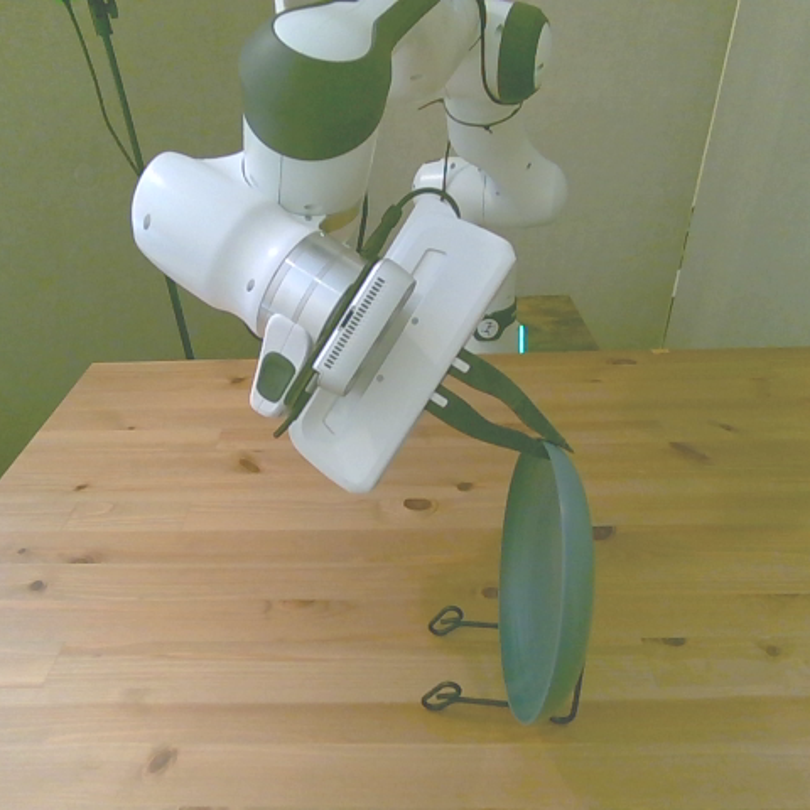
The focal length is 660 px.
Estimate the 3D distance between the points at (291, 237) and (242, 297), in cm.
5.2
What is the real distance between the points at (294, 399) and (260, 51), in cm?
22.0
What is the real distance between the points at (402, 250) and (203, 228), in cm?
13.3
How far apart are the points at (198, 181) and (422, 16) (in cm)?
26.4
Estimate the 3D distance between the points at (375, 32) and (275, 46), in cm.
8.1
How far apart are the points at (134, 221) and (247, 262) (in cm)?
9.0
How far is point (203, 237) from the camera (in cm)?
43.5
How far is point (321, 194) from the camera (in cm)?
47.0
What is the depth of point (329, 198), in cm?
47.6
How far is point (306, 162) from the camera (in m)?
0.44
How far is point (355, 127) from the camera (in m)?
0.42
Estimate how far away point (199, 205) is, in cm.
43.8
